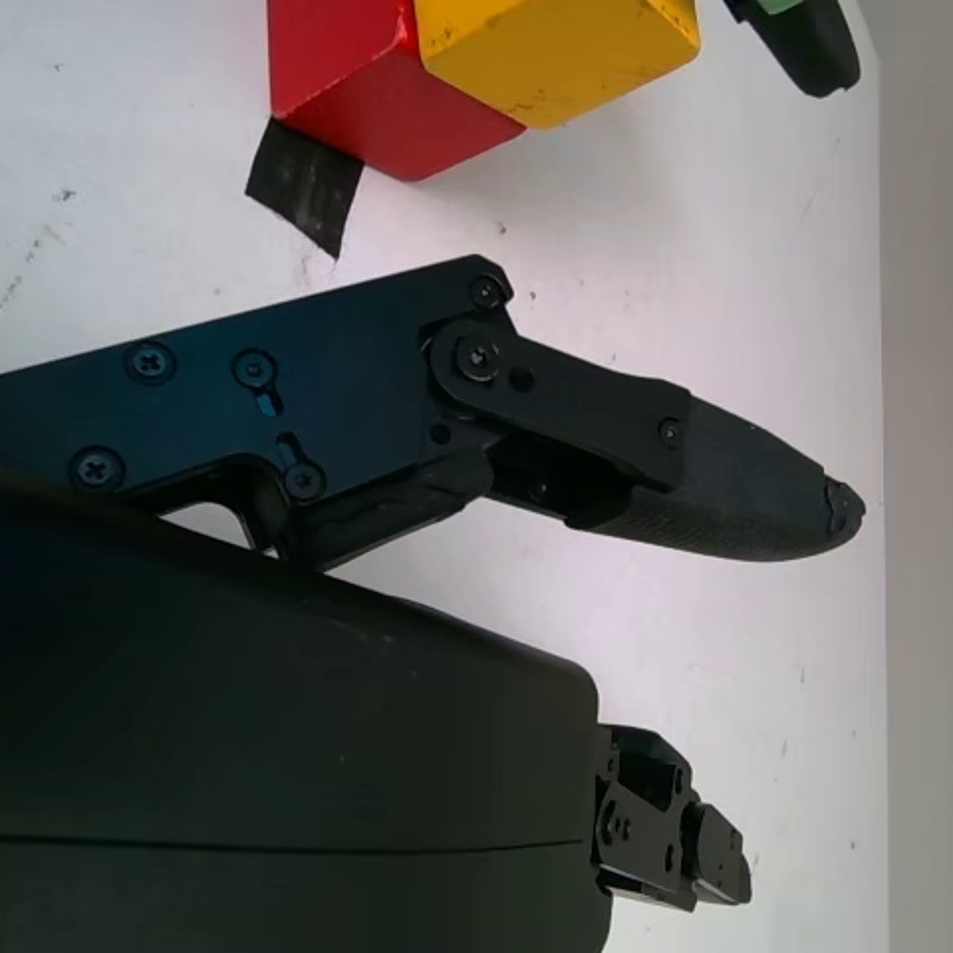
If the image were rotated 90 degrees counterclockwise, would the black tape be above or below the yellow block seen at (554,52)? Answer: below
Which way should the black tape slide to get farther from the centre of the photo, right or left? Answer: left
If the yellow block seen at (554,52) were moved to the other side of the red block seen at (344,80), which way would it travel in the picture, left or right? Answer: left
